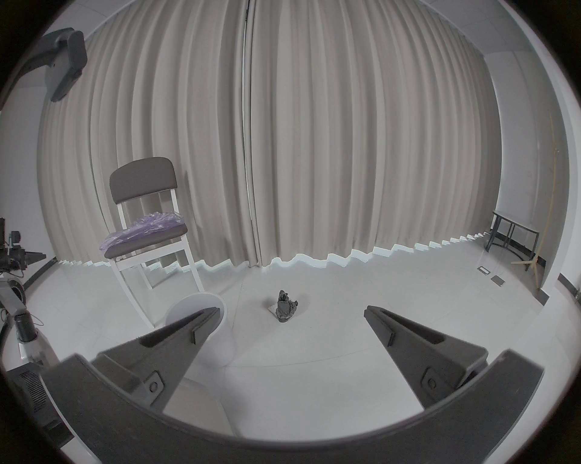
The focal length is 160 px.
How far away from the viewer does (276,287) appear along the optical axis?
2.934 feet

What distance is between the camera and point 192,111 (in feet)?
2.255

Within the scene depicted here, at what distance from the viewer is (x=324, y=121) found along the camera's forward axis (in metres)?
0.763

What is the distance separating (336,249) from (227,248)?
800 millimetres

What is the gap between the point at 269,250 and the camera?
3.412ft

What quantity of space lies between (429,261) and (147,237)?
180.4 cm

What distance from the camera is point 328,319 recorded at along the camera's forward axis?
0.665 m

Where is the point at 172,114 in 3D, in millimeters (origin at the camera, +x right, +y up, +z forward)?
(-771, 770, 707)

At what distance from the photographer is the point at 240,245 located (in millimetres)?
1062

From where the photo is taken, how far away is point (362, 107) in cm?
77.1

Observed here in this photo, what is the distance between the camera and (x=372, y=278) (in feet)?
2.986

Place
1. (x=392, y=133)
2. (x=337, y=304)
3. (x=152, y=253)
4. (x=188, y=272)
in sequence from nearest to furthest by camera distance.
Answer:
(x=152, y=253) → (x=337, y=304) → (x=392, y=133) → (x=188, y=272)

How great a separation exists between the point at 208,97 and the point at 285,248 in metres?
1.081

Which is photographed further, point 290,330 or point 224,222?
point 224,222

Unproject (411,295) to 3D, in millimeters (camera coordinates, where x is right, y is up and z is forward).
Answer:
(705, -369, 726)

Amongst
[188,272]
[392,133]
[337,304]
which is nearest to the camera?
[337,304]

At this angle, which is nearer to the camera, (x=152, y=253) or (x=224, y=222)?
(x=152, y=253)

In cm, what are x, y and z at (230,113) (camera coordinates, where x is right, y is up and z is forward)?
(-36.0, 70.7, 75.9)

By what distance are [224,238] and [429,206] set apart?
1678 mm

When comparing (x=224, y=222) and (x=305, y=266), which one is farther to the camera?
(x=305, y=266)

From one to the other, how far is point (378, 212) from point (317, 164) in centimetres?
55.3

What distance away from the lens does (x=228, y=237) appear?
995mm

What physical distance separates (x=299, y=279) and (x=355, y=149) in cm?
87.3
